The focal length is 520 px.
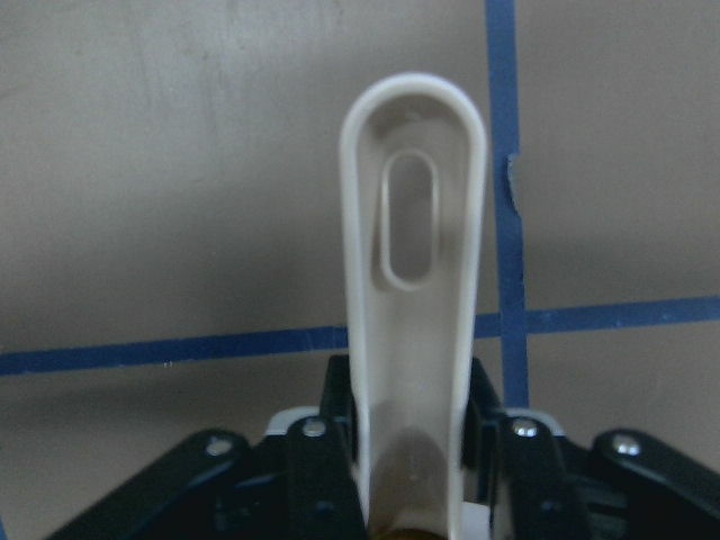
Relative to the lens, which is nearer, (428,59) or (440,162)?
(440,162)

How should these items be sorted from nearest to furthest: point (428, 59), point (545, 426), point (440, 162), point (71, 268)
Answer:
point (545, 426), point (440, 162), point (428, 59), point (71, 268)

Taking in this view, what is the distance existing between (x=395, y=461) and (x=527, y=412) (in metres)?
0.05

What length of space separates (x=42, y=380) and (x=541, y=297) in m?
0.21

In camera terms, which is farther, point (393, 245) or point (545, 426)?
point (393, 245)

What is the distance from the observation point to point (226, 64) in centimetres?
19.3

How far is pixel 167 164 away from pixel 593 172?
0.16 m

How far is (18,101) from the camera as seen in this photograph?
0.657 feet

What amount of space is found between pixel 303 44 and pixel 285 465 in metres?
0.15

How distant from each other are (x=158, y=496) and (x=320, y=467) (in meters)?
0.03

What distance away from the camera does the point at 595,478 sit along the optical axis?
0.340 feet

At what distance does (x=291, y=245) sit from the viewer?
0.20 meters

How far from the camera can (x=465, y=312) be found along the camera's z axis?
0.15 metres

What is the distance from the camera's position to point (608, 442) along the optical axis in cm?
10.3

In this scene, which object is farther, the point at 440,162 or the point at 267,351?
the point at 267,351

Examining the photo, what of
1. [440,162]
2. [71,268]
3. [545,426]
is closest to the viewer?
[545,426]

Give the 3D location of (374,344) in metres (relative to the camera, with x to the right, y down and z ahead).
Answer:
(0.003, 0.022, 0.151)

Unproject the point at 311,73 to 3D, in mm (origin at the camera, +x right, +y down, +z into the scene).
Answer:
(-20, -72, 192)

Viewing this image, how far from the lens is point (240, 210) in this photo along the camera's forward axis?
0.20 meters

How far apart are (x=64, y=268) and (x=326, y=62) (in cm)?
13.3

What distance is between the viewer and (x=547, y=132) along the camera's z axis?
0.623 feet

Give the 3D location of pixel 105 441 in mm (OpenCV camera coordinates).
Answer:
(-110, 74, 221)

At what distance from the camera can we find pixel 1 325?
0.22 meters
